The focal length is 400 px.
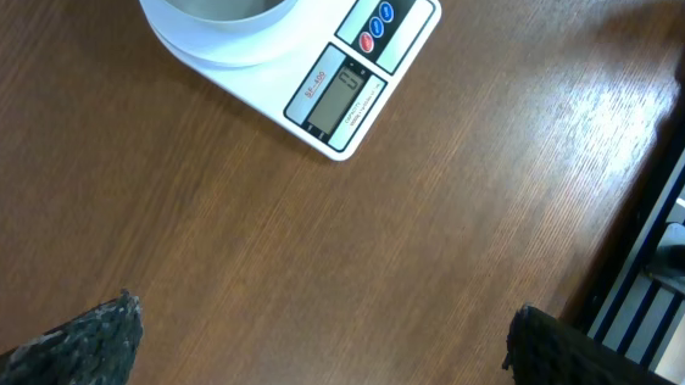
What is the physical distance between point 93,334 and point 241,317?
25.4 cm

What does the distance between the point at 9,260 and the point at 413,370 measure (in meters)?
0.337

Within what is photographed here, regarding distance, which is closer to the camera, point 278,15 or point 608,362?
point 608,362

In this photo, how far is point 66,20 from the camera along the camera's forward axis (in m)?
0.315

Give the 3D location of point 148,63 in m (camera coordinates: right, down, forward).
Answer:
(-0.160, -0.106, 0.317)

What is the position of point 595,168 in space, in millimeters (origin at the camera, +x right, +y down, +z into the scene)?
(211, -20, 334)

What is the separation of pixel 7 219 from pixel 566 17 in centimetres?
49.1

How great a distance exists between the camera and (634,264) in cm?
31.7

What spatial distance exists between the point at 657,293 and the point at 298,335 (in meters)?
0.287

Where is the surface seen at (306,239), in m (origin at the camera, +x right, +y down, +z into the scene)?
(-0.029, 0.038, 0.320)

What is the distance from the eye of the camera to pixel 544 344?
0.283 feet

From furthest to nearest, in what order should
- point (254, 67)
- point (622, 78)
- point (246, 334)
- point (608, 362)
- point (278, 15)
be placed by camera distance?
point (622, 78)
point (246, 334)
point (254, 67)
point (278, 15)
point (608, 362)

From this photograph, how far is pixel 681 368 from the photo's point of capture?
1.077ft

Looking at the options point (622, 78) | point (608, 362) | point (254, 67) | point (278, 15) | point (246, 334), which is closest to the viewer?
point (608, 362)

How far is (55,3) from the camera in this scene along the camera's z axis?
31.4 cm

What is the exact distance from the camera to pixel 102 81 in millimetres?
315

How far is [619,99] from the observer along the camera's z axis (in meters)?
0.336

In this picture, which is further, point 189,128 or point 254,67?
point 189,128

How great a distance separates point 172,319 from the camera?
313 millimetres

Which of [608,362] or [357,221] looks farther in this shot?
[357,221]

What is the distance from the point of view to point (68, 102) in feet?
1.027

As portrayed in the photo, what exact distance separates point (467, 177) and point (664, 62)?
0.648 ft

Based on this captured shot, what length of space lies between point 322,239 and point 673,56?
336mm
